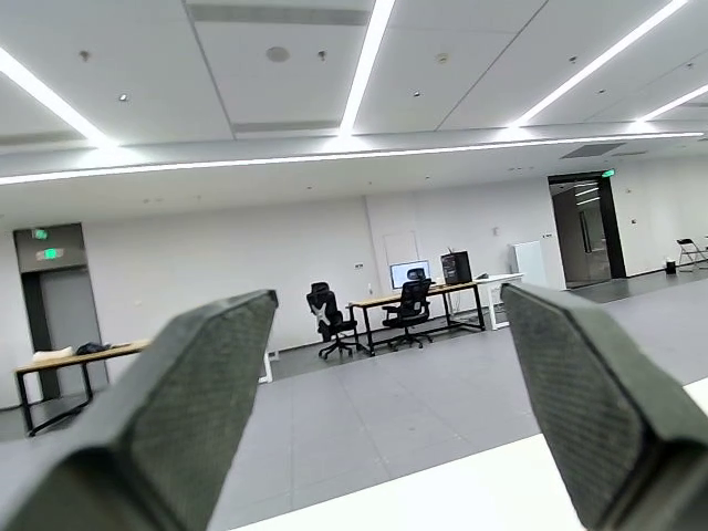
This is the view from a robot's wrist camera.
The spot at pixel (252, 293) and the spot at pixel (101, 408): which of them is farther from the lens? The spot at pixel (252, 293).
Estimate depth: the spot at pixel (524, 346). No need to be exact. I'd say 8 cm.
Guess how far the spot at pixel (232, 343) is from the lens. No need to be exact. 7 cm from the camera.
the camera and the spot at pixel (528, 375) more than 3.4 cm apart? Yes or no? Yes
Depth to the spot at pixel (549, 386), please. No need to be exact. 7 cm or so.
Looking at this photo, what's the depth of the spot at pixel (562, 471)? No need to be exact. It's about 7 cm away.
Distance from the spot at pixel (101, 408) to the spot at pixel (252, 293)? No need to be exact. roughly 4 cm
